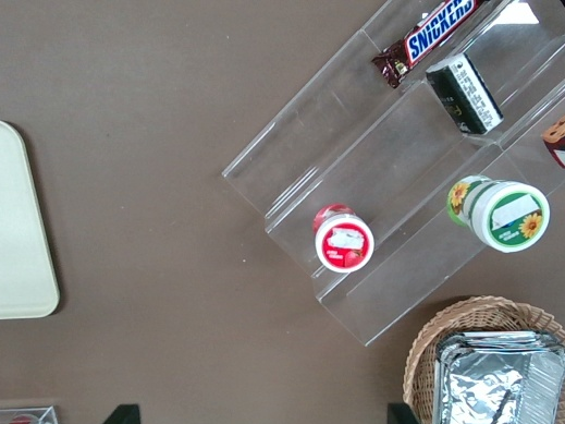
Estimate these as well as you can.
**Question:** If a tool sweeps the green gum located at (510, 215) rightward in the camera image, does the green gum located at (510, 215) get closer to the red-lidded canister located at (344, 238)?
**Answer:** no

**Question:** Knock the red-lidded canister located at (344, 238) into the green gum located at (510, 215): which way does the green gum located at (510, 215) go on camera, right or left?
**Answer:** right

